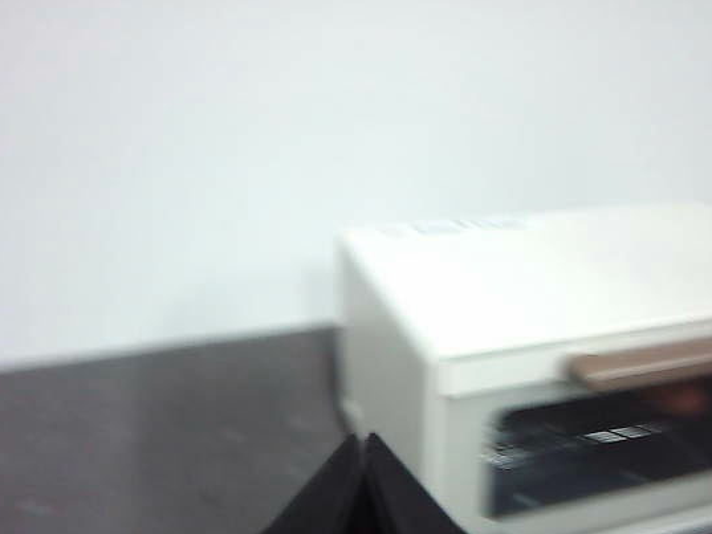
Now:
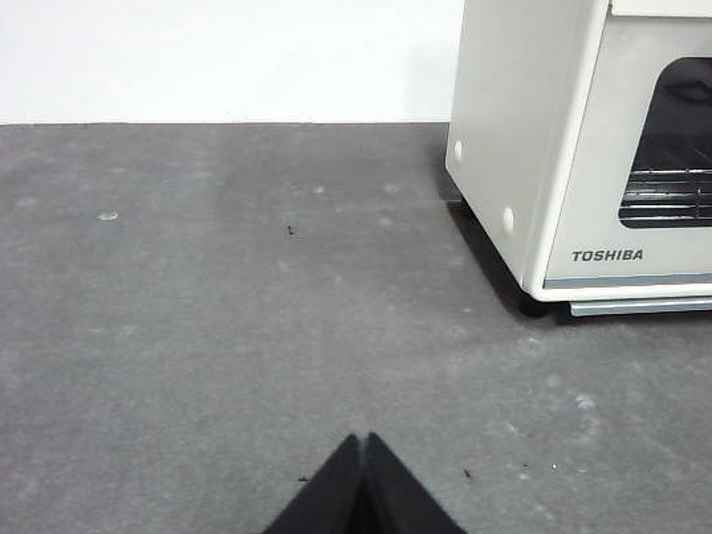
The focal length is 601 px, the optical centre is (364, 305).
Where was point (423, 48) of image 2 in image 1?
[312, 268]
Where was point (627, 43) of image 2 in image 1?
[454, 411]
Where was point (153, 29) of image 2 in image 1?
[58, 281]
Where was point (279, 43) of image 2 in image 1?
[180, 278]
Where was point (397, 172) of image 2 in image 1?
[297, 398]
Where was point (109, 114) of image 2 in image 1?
[16, 355]
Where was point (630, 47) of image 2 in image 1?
[457, 412]
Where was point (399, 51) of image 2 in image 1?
[291, 273]
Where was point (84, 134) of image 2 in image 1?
out of view
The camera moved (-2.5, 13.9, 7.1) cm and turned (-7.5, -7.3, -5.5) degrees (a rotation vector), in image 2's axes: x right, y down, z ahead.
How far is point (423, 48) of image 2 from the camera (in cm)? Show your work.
Same point in image 1: (312, 268)
Lens distortion: small
With the camera's turn undone = (312, 268) rotated by (7.5, 7.3, 5.5) degrees = (396, 187)
Shift in y = 187 - 48 = 139 px
Pixels from centre = 187 - 305 = -118 px
Depth = (focal length * move down - pixels from centre * move ahead) / shift = (601 * 13.9 - (-118) * 7.1) / 139 = (8353.9 - (-837.8)) / 139 = 9191.7 / 139 = 66.1 cm
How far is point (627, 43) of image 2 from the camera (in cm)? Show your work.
Same point in image 1: (454, 411)
Lens distortion: small
With the camera's turn undone = (454, 411) rotated by (7.5, 7.3, 5.5) degrees = (525, 345)
Shift in y = 345 - 43 = 302 px
Pixels from centre = 345 - 305 = 40 px
Depth = (focal length * move down - pixels from centre * move ahead) / shift = (601 * 13.9 - 40 * 7.1) / 302 = (8353.9 - 284) / 302 = 8069.9 / 302 = 26.7 cm
